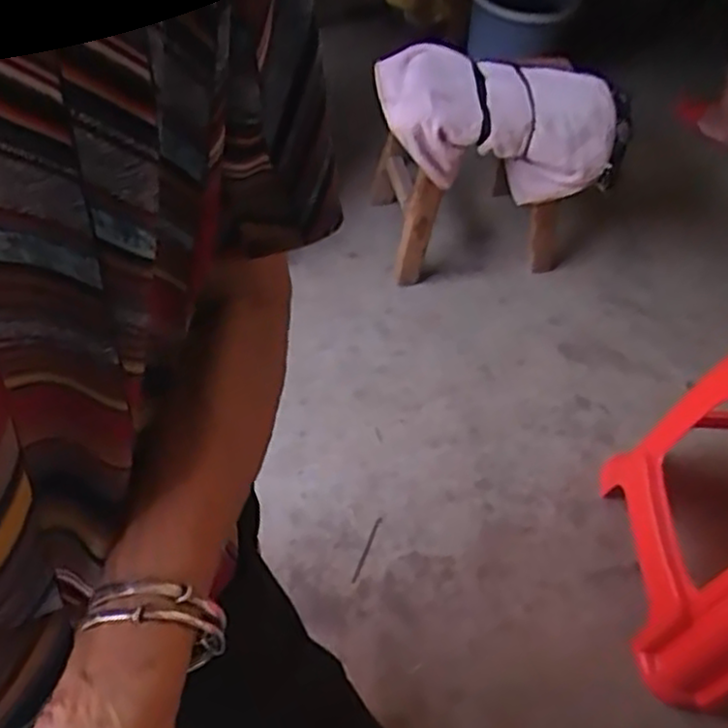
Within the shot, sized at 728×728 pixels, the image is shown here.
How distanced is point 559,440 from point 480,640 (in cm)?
35.9

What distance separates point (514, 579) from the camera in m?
1.092

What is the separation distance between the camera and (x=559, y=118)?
1.286 meters

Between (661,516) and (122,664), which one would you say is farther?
(661,516)

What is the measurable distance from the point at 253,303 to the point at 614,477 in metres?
0.893

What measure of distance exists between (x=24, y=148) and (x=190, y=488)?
6.27 inches

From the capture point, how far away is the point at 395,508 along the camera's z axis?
1.154 meters

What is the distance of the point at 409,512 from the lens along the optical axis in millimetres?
1151

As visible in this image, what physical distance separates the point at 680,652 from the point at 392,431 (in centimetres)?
52.6

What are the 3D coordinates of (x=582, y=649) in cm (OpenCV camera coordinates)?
(30.4, 39.8, 103.0)

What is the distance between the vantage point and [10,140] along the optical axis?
0.715ft

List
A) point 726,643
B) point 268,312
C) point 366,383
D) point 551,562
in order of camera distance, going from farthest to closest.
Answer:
point 366,383
point 551,562
point 726,643
point 268,312

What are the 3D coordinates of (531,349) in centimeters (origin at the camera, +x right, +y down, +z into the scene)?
(30.9, -2.6, 136.0)

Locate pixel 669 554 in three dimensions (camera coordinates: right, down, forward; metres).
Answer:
(0.401, 0.250, 0.969)

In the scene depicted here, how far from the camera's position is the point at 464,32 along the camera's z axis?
1.902 meters

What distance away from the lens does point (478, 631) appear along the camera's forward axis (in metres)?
1.039

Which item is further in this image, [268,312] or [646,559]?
[646,559]

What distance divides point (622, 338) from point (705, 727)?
68.5cm

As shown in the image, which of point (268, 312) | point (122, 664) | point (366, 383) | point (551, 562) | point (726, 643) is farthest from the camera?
point (366, 383)

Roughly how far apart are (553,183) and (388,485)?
59.7cm

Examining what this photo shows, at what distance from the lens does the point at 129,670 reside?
0.273 metres

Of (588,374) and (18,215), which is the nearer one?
(18,215)

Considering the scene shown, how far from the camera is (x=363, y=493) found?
1169 millimetres
